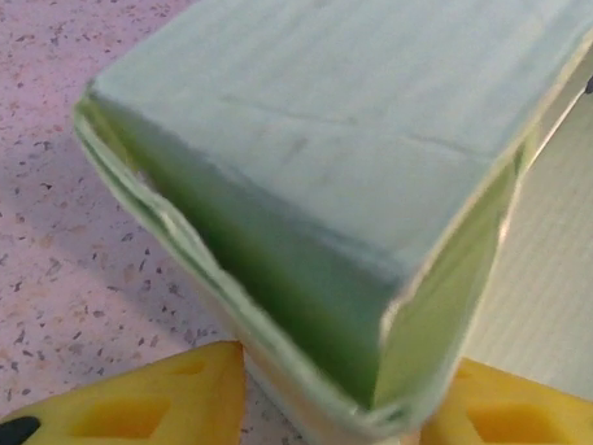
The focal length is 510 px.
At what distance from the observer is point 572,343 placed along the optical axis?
0.144 m

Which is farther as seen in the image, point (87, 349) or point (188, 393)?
point (87, 349)

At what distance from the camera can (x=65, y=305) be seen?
140 millimetres

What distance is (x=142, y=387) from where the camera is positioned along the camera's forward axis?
0.075 metres

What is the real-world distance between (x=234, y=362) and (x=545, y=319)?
0.103 meters

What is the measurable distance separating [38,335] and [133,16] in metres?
0.122

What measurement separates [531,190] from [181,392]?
5.43 inches

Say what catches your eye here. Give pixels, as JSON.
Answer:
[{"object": "box", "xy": [391, 70]}]

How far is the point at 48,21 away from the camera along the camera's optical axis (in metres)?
0.187

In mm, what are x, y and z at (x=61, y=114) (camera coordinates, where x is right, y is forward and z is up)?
(-78, 168, 36)

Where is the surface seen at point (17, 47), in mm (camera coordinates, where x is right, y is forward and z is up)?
(-101, 180, 63)

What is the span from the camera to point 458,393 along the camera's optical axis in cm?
7.2

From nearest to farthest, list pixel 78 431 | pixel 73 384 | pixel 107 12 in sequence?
pixel 78 431 → pixel 73 384 → pixel 107 12

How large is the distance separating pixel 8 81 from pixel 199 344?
0.378 ft

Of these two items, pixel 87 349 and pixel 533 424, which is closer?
pixel 533 424

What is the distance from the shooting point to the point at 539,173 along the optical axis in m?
0.170

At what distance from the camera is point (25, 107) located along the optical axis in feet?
0.554

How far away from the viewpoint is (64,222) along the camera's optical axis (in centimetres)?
15.1
